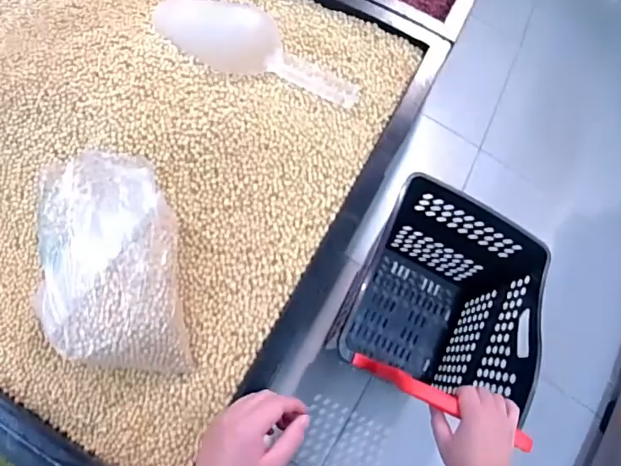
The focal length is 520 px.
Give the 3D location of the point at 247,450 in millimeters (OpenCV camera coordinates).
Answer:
(-59, 210, 469)

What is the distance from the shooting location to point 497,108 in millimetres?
1683

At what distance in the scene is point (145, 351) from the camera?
1.791 feet

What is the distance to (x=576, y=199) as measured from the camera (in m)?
1.646

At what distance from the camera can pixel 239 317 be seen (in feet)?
2.029

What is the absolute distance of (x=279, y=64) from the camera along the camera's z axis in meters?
0.731

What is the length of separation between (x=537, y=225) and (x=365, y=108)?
112.7cm

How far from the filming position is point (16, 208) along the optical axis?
2.005ft

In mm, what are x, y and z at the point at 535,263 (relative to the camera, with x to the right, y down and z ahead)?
(499, 53, 1078)

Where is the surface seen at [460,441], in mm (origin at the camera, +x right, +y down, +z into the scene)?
(189, 245, 579)

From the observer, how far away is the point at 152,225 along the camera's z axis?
0.569m

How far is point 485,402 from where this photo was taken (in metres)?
0.612

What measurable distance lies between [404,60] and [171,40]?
0.345 m

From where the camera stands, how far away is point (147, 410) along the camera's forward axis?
0.574 metres
